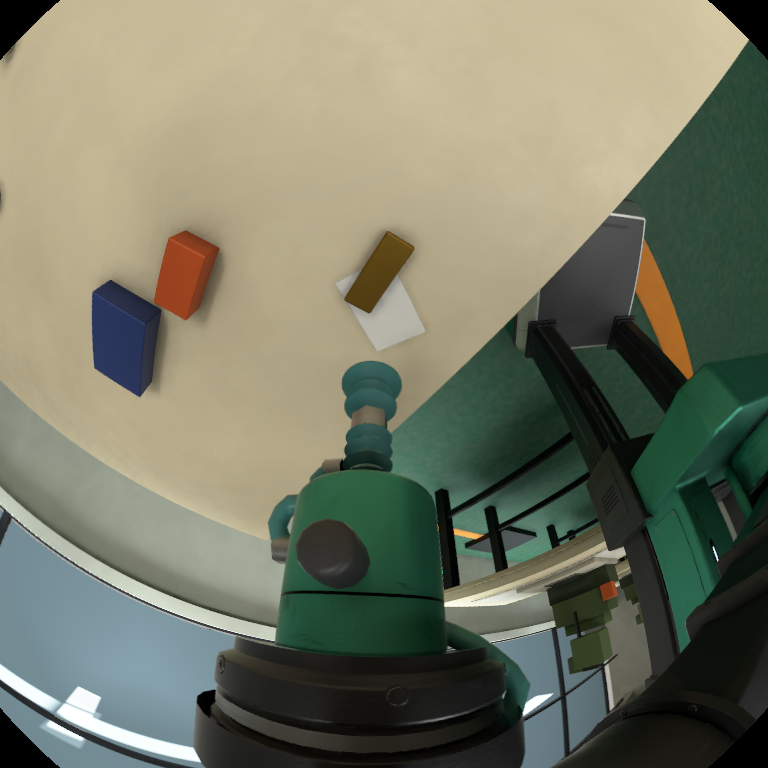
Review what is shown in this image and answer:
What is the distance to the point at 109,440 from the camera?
442mm

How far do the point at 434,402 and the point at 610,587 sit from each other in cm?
127.7

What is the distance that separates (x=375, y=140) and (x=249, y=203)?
0.390 ft

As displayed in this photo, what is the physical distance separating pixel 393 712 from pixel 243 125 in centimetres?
31.7

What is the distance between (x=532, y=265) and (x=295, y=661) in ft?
1.010

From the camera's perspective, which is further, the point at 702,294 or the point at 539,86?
the point at 702,294

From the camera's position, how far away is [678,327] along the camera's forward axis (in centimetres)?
107.7

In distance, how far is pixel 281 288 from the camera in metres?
0.267

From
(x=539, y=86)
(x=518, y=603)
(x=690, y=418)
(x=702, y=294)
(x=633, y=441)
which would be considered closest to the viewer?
(x=539, y=86)

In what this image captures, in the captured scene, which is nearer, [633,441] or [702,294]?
[633,441]

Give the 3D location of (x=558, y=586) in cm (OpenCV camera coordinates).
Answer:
(92.0, 106.8, 115.8)

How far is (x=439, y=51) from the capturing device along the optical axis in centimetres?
12.9

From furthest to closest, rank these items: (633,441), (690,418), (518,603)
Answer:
(518,603) → (633,441) → (690,418)

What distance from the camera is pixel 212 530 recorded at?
168.8cm

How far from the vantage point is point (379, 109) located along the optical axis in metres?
0.166

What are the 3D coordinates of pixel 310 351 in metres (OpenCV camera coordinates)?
(-0.078, -0.034, 0.313)

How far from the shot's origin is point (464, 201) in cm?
21.5

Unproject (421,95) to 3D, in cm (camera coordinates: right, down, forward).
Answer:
(2.9, -22.3, 15.7)

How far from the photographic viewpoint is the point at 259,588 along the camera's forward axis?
63.31 inches

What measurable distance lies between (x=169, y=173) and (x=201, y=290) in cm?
12.5

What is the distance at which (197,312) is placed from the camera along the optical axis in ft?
0.913

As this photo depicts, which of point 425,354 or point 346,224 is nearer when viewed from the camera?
point 346,224

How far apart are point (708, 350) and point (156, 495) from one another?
385.5 cm
